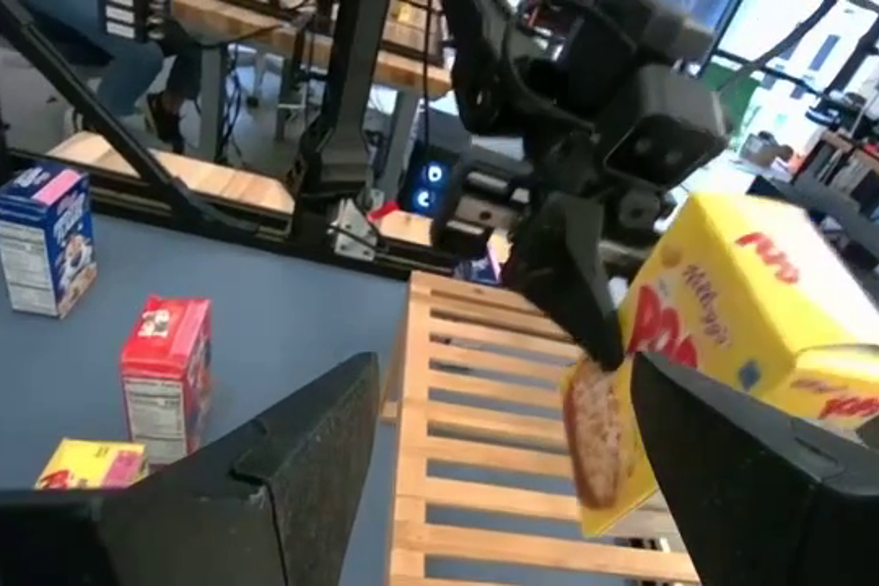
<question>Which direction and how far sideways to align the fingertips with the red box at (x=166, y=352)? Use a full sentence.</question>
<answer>The lateral shift required before the jaws line up with the red box at (x=166, y=352) is 21 cm left.</answer>
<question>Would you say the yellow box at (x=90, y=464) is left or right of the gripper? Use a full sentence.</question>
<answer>To reach the yellow box at (x=90, y=464), the hand has to go left.</answer>
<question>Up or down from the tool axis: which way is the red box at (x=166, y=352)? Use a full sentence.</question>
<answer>To aim directly at the red box at (x=166, y=352), the end effector must shift, in its own frame, down.</answer>
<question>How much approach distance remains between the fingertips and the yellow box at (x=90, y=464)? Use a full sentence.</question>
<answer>Measured along the approach axis, the fingertips are short of the yellow box at (x=90, y=464) by 13 cm.</answer>
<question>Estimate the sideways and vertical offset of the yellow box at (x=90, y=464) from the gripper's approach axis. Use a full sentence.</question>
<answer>The alignment correction needed for the yellow box at (x=90, y=464) in the tool frame is 21 cm left and 13 cm down.</answer>
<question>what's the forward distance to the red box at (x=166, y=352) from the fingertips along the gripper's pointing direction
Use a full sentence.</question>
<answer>For the fingertips to be even with the red box at (x=166, y=352), the arm must advance 22 cm.</answer>
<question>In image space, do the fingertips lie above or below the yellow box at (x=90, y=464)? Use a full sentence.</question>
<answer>The fingertips appear above the yellow box at (x=90, y=464) in the 2D image.</answer>
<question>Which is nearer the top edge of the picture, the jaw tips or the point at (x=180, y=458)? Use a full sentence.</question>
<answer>The jaw tips are nearer the top of the picture than the point at (x=180, y=458).</answer>
